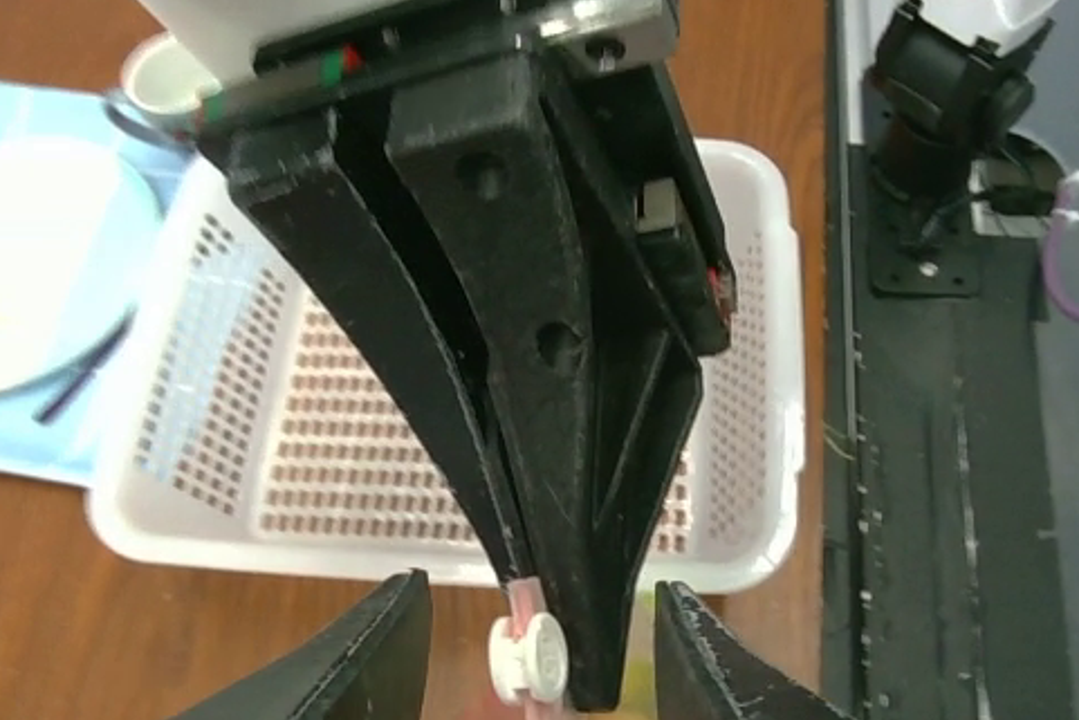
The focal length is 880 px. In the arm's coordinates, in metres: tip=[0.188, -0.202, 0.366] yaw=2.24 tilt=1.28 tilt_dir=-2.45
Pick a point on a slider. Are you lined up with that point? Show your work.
Slider: pixel (521, 660)
Spot straight below the gripper: (546, 616)
Gap right in the image: about -0.004 m
Gap up in the image: about -0.010 m
Image right, in the arm's axes = (cos(yaw), sin(yaw)) = (cos(2.24), sin(2.24)) = (-0.620, 0.784)
Image up, in the arm's axes = (-sin(yaw), cos(yaw)) = (-0.784, -0.620)
Move = gap right * image right + gap up * image up = -0.004 * (-0.620, 0.784) + (-0.010) * (-0.784, -0.620) = (0.010, 0.003) m
Goal = tip + move = (0.188, -0.202) + (0.010, 0.003) = (0.198, -0.199) m
Length of the move = sqrt(0.010^2 + 0.003^2) = 0.010 m
Lined up (within 0.02 m)? 0.010 < 0.02, so yes
